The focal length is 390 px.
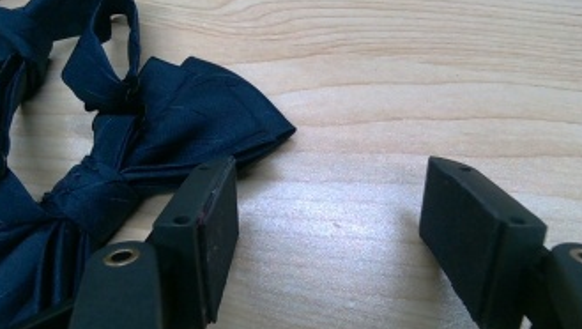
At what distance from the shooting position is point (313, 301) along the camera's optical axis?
101 mm

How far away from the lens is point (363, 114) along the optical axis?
5.14 inches

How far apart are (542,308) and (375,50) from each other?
107 mm

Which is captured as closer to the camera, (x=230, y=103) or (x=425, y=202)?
(x=425, y=202)

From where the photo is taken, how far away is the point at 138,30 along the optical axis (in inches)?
5.39

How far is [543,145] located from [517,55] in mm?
41

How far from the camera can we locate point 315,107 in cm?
13.2

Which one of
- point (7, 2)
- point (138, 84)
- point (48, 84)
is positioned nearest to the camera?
point (138, 84)

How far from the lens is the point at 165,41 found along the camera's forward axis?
149 mm

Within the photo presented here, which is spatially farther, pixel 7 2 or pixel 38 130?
pixel 7 2

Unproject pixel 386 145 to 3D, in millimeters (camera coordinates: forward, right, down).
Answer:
(124, 31, -6)

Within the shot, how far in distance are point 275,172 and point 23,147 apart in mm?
81

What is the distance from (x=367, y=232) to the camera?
0.110 m

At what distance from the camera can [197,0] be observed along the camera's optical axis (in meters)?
0.160

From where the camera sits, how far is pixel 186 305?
6.9cm

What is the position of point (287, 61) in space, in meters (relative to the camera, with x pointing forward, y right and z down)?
(0.143, -0.001, -0.038)
